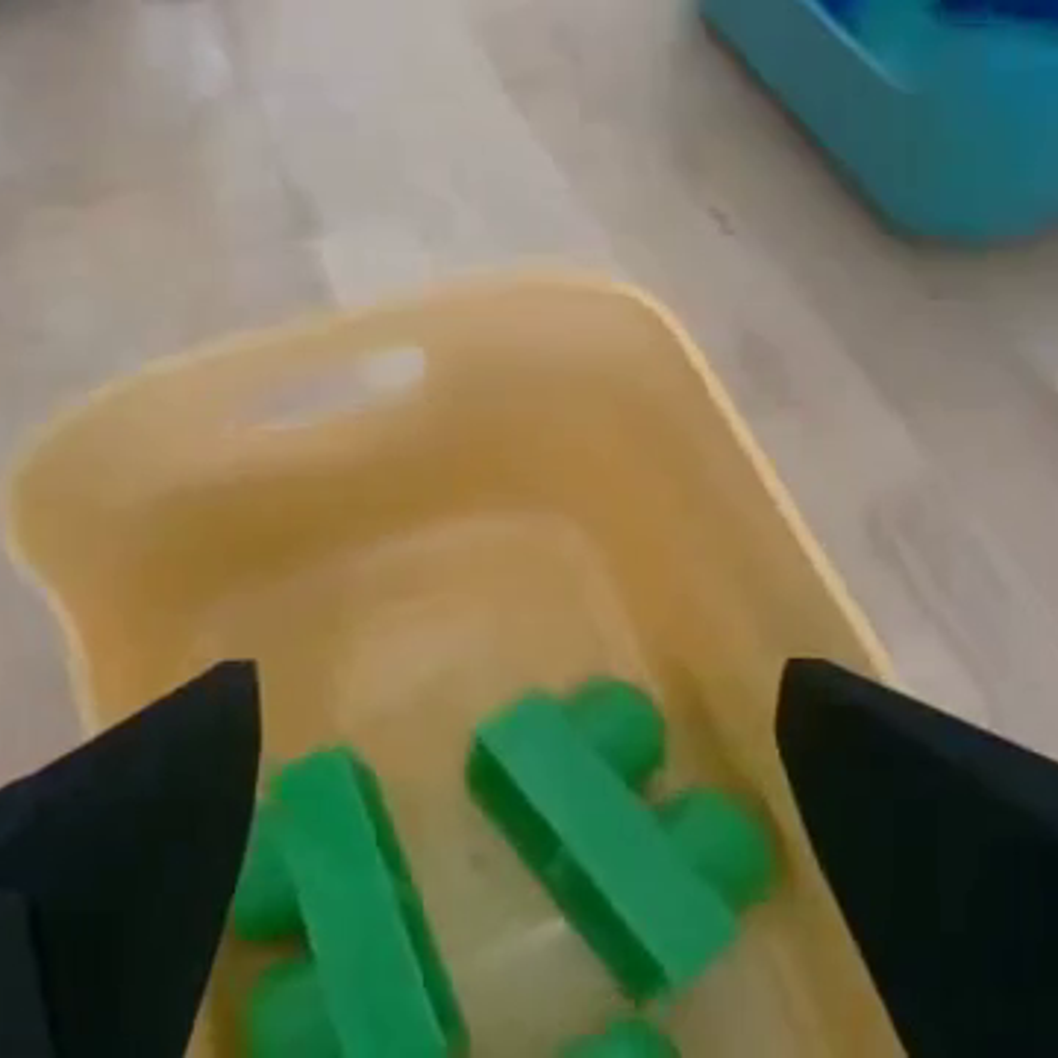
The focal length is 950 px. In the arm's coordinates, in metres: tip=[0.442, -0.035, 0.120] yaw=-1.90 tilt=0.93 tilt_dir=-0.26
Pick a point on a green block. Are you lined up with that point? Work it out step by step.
Green block: at (603, 847)
Where the gripper would land if lowered straight down: (523, 899)
Error right in the picture ≈ 0.016 m
Error up in the picture ≈ 0.002 m
Picture right, in the arm's axes = (cos(yaw), sin(yaw)) = (cos(-1.90), sin(-1.90)) = (-0.323, -0.946)
Picture up, in the arm's axes = (-sin(yaw), cos(yaw)) = (0.946, -0.323)
Move = error right × picture right + error up × picture up = 0.016 × (-0.323, -0.946) + 0.002 × (0.946, -0.323) = (-0.003, -0.016) m
Goal = tip + move = (0.442, -0.035) + (-0.003, -0.016) = (0.439, -0.051) m
Length of the move = √((-0.003)² + (-0.016)²) = 0.016 m
Lined up (within 0.02 m)? 0.016 < 0.02, so yes
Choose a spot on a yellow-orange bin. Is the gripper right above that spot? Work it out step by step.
Yellow-orange bin: at (362, 383)
Where the gripper would land if lowered straight down: (523, 899)
Error right in the picture ≈ -0.030 m
Error up in the picture ≈ 0.097 m
Picture right, in the arm's axes = (cos(yaw), sin(yaw)) = (cos(-1.90), sin(-1.90)) = (-0.323, -0.946)
Picture up, in the arm's axes = (-sin(yaw), cos(yaw)) = (0.946, -0.323)
Move = error right × picture right + error up × picture up = -0.030 × (-0.323, -0.946) + 0.097 × (0.946, -0.323) = (0.101, -0.003) m
Goal = tip + move = (0.442, -0.035) + (0.101, -0.003) = (0.543, -0.038) m
Length of the move = √(0.101² + (-0.003)²) = 0.101 m
Lined up (within 0.02 m)? 0.101 ≥ 0.02, so no
